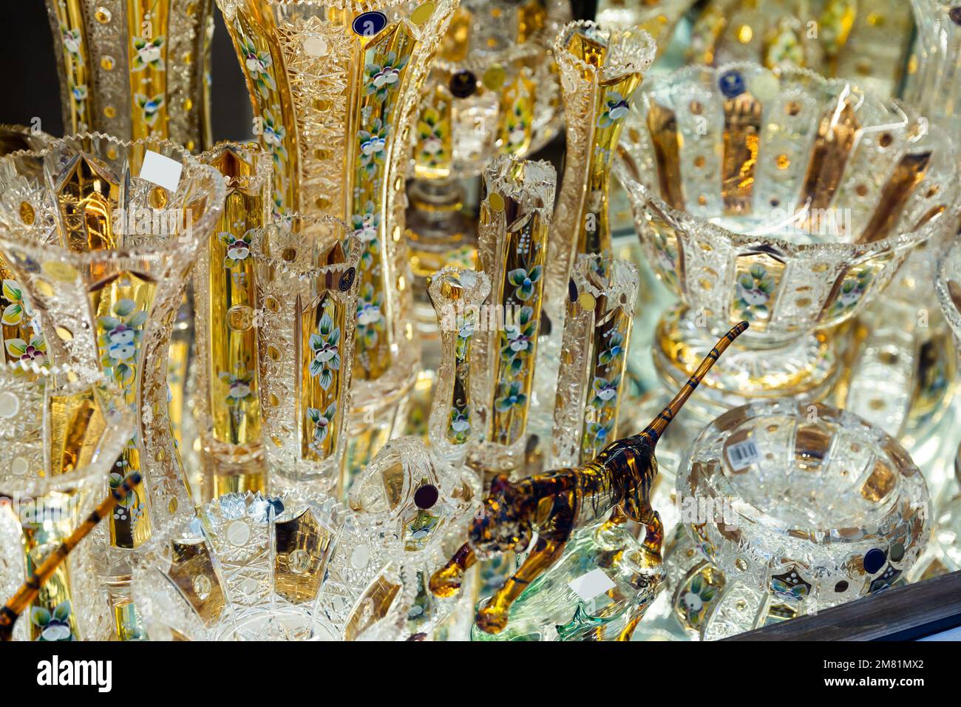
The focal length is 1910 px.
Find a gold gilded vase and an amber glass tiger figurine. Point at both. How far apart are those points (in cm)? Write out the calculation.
Gold gilded vase: at (231, 327), depth ~ 109.0 cm
Amber glass tiger figurine: at (566, 506), depth ~ 97.8 cm
Difference in the image plane ~ 20.8 cm
Depth difference = 109.0 - 97.8 = 11.2 cm
Total distance = sqrt(difference in the image plane**2 + depth difference**2) = sqrt(20.8**2 + 11.2**2) = 23.6 cm
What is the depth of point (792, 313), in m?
1.17
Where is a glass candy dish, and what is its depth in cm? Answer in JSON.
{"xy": [797, 511], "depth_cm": 111.9}
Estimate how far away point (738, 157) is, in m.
1.32
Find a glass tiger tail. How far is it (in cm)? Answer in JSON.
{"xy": [692, 384], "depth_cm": 102.9}
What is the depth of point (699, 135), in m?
1.30
